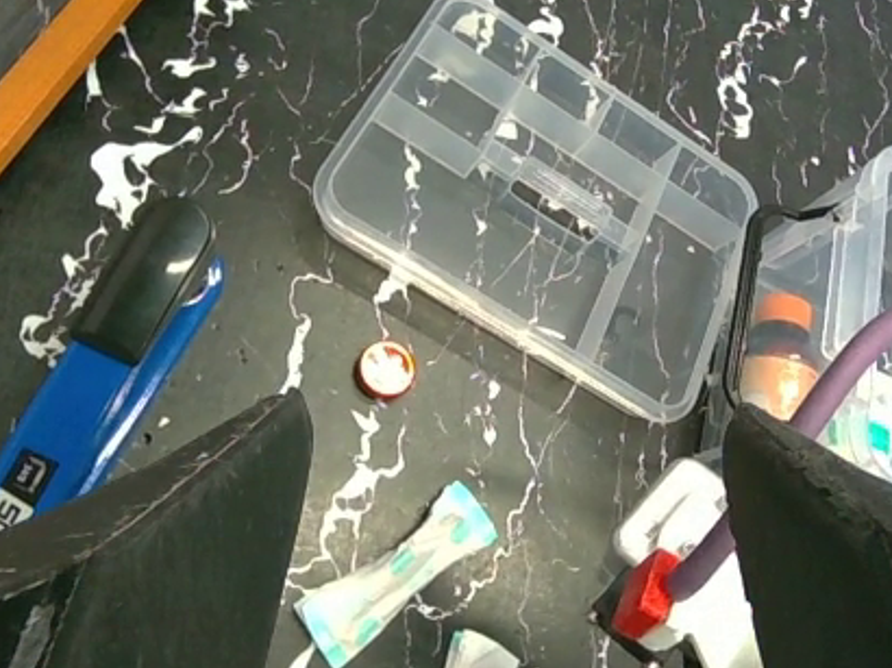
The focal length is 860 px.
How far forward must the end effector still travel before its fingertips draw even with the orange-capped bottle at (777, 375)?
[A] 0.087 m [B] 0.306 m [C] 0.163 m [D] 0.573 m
C
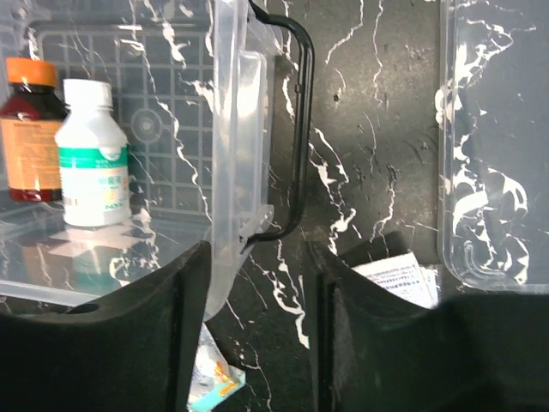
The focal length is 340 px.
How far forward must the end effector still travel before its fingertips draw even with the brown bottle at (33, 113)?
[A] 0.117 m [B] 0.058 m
A
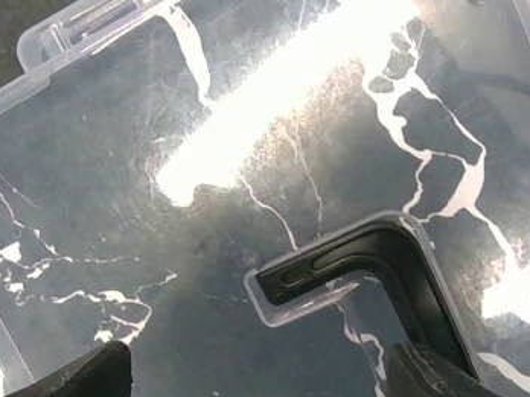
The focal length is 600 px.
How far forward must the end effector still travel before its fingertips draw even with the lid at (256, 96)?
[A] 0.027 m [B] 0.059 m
B
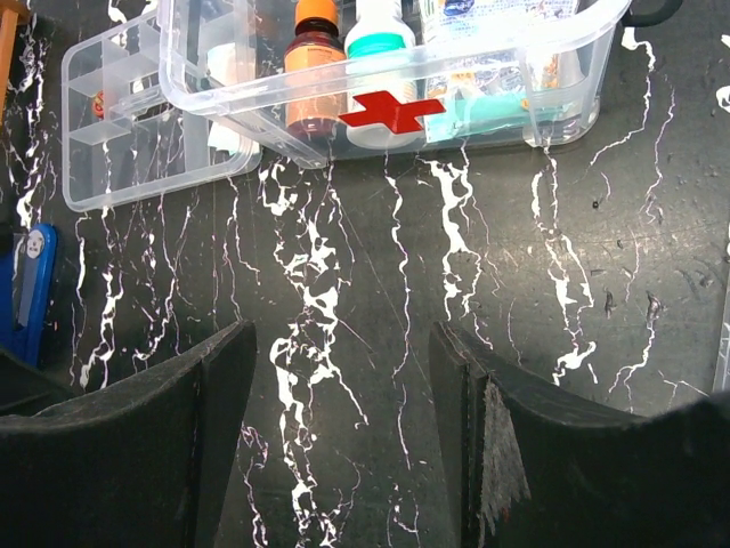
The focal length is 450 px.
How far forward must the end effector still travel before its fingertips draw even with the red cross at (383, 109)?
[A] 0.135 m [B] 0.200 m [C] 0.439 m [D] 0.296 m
A
